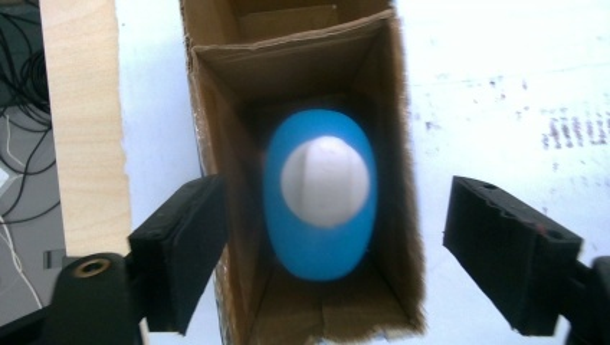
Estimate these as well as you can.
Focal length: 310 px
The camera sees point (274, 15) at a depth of 306 mm.
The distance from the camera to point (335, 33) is 150 mm.
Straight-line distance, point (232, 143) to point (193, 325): 226 mm.
